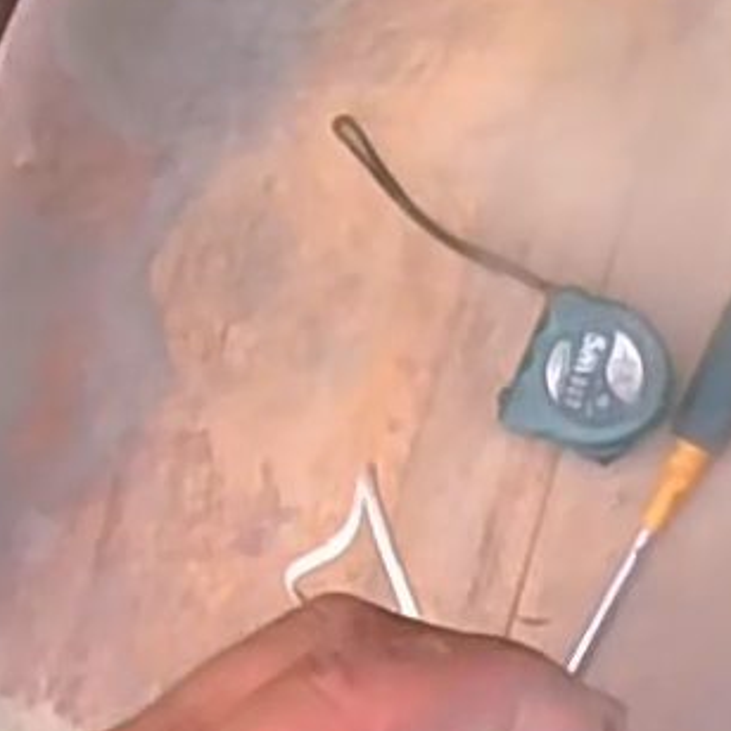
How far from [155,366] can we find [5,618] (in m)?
0.124

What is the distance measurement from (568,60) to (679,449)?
0.184 m

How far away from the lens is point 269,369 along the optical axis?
0.701 metres

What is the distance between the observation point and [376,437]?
2.279 feet

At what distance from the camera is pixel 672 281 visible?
68.7 cm

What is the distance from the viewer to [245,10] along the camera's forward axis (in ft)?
2.350

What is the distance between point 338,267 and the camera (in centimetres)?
70.0

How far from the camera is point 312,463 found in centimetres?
69.7

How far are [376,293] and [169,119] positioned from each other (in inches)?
4.87

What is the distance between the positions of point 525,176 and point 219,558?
215 mm

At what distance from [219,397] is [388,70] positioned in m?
0.164

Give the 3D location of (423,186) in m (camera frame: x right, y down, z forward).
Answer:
(0.026, -0.080, 0.699)

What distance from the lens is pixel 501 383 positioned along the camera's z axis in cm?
68.9

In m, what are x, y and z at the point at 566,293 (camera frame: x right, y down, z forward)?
(0.086, -0.031, 0.666)

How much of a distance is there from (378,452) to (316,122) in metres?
0.149

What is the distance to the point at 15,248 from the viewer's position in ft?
2.322

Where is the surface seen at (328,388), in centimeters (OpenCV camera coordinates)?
(-1.6, 1.0, 69.9)

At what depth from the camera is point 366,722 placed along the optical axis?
215 mm
